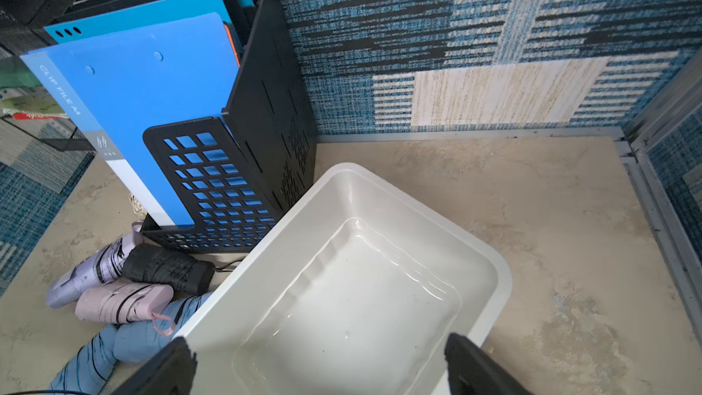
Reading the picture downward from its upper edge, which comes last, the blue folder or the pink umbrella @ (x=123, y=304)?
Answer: The pink umbrella
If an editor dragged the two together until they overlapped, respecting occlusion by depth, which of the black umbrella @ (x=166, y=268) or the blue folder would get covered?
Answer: The black umbrella
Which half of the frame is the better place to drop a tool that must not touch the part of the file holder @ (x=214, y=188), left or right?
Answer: Right
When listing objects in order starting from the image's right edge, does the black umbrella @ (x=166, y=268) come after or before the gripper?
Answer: After
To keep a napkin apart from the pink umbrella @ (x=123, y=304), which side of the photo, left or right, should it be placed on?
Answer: Right
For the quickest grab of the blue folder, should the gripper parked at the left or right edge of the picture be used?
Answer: Left
